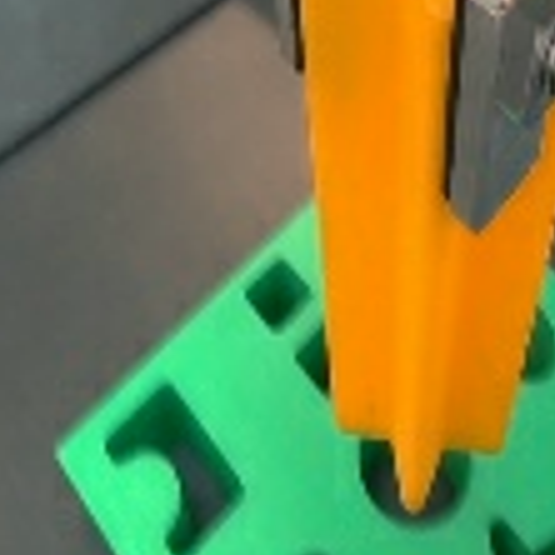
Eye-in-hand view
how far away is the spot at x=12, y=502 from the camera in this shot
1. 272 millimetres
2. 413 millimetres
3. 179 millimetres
2
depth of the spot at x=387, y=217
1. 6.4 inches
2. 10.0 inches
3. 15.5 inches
1
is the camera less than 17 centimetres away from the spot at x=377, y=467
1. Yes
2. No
2
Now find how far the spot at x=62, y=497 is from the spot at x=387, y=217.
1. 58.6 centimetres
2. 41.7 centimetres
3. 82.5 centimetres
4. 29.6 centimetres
4
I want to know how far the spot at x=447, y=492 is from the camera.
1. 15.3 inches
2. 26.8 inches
1
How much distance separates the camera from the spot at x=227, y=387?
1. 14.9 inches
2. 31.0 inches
1
